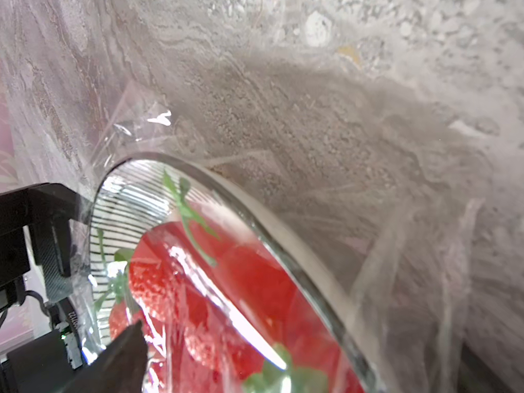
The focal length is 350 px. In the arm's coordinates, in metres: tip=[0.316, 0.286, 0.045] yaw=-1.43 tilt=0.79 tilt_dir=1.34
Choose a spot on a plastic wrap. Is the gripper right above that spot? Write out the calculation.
Plastic wrap: at (336, 239)
Where the gripper would land: (351, 289)
Error right in the image ≈ -0.006 m
Error up in the image ≈ 0.015 m
Image right, in the arm's axes = (cos(yaw), sin(yaw)) = (cos(-1.43), sin(-1.43)) = (0.140, -0.990)
Image up, in the arm's axes = (-sin(yaw), cos(yaw)) = (0.990, 0.140)
Move = error right × image right + error up × image up = -0.006 × (0.140, -0.990) + 0.015 × (0.990, 0.140) = (0.014, 0.008) m
Target = tip + move = (0.316, 0.286) + (0.014, 0.008) = (0.330, 0.294) m
Length of the move = √(0.014² + 0.008²) = 0.016 m
Lined up (within 0.02 m)? 0.016 < 0.02, so yes
